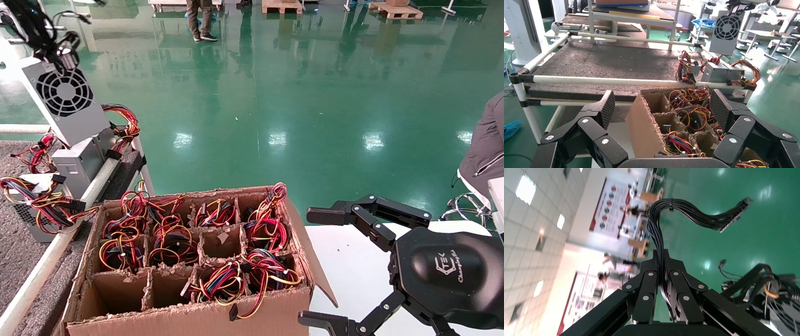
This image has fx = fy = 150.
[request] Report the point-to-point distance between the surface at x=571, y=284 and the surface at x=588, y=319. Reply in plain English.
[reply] About 597.9 centimeters.
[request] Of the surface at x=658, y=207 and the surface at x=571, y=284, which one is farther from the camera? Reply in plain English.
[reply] The more distant is the surface at x=571, y=284.
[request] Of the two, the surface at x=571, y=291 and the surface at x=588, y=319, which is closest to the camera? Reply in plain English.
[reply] Looks like the surface at x=588, y=319.
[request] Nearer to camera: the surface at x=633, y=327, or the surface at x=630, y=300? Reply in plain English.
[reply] Should be the surface at x=633, y=327.
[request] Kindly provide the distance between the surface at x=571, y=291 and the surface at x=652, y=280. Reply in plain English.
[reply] Close to 599.5 centimeters.
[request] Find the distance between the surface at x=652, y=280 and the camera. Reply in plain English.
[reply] 11.6 centimeters, roughly.
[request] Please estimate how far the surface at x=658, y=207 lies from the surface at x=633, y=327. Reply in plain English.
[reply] ~12.0 centimeters
